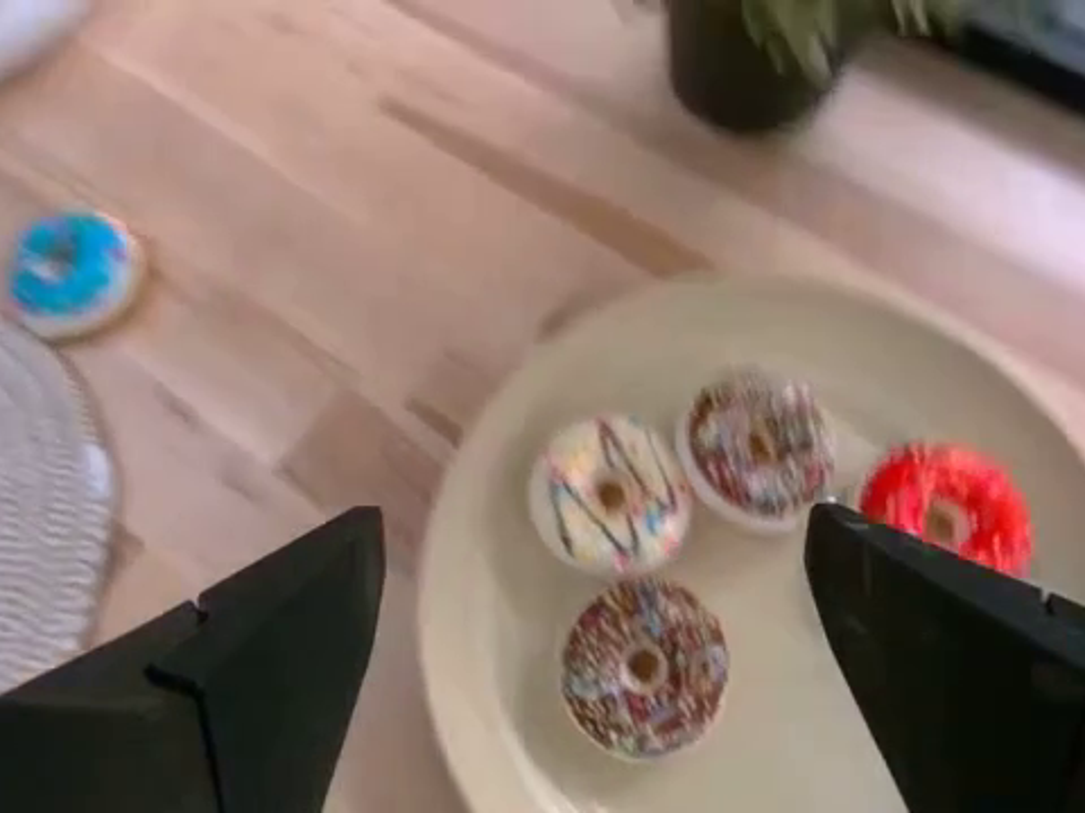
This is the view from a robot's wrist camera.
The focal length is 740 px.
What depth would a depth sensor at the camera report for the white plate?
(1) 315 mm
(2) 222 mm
2
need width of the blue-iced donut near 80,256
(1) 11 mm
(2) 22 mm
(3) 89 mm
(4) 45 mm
4
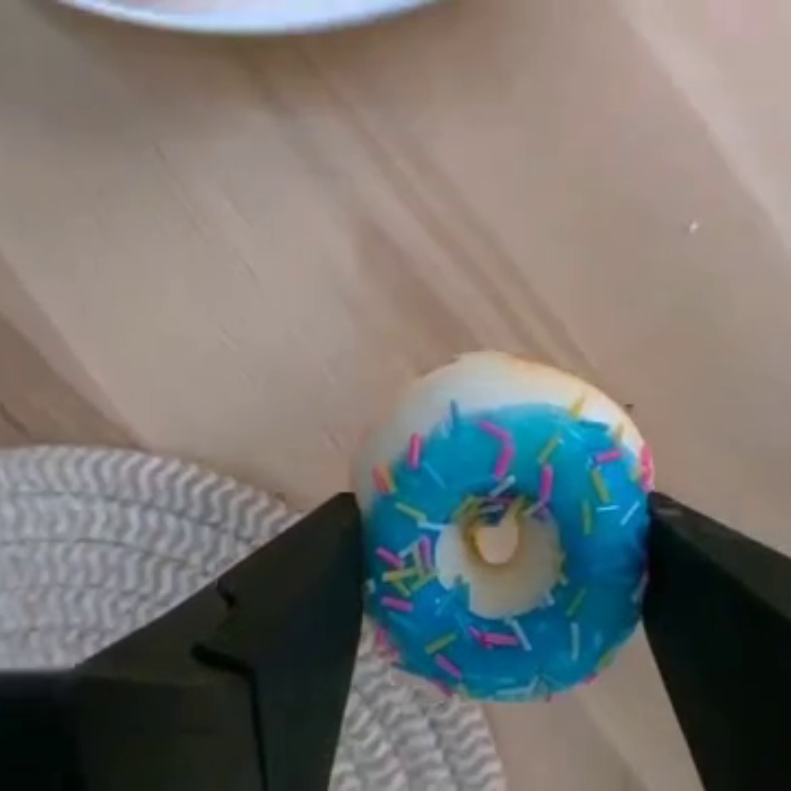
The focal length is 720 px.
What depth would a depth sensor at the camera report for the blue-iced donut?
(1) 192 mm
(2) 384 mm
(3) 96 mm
3
